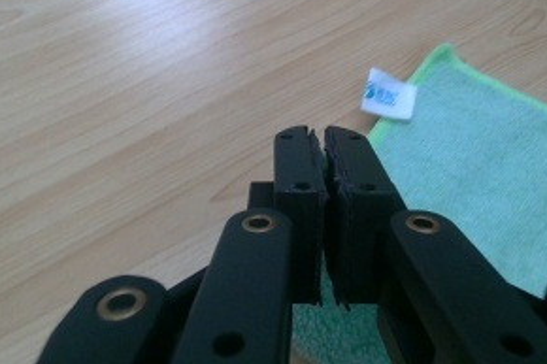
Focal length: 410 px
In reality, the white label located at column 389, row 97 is 2.6 cm wide.
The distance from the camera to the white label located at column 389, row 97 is 20.1 cm.
